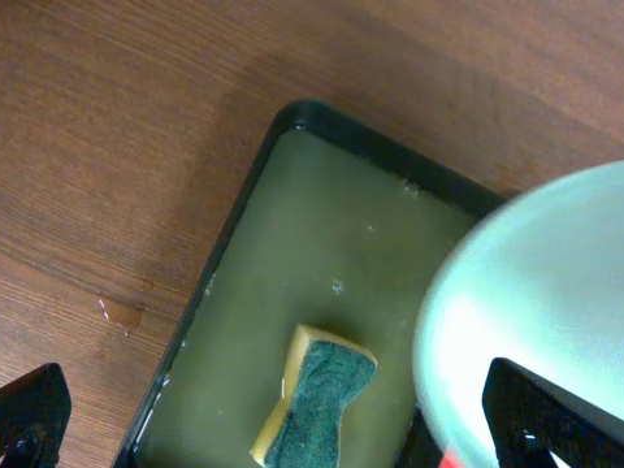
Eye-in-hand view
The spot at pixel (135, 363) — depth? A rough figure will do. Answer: approx. 27cm
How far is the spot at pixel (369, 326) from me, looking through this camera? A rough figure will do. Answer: approx. 31cm
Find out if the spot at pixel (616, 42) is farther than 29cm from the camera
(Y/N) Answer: Y
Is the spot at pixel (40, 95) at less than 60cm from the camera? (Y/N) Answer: Y
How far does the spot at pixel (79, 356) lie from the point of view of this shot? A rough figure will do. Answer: approx. 27cm
